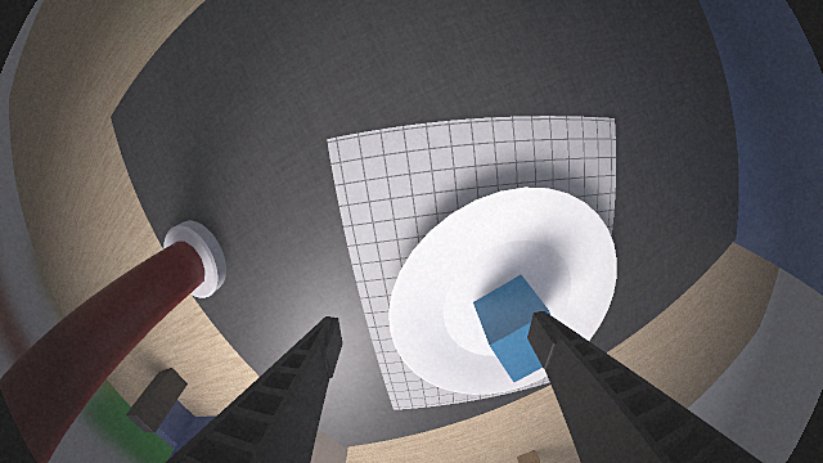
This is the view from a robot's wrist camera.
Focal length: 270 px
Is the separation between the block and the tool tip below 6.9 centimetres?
No.

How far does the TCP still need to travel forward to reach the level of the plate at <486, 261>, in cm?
15.3 centimetres.

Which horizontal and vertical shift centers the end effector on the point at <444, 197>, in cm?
2.0 centimetres to the right and 2.1 centimetres up.

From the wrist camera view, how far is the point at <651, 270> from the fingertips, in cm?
36.9 centimetres.

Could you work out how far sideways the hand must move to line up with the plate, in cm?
6.3 centimetres to the right.

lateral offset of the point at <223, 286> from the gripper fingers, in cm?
23.2 centimetres to the left.

